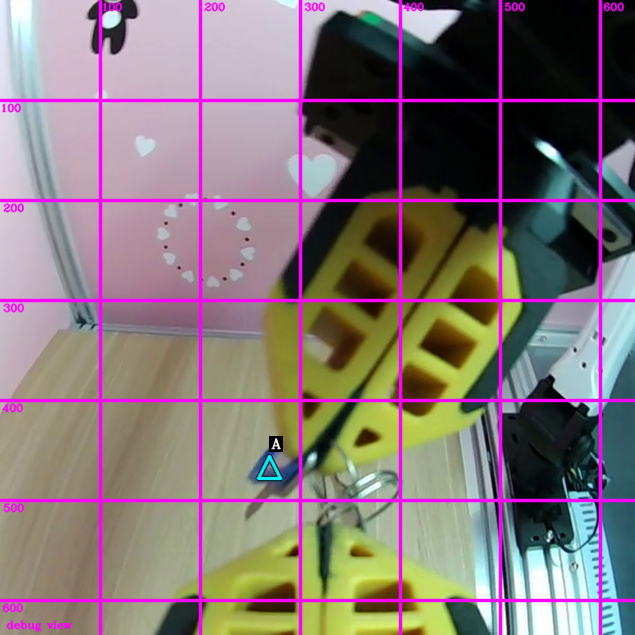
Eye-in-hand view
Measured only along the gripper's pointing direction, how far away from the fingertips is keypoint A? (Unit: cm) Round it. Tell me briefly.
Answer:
2 cm along the approach axis.
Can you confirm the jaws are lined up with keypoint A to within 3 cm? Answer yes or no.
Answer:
yes
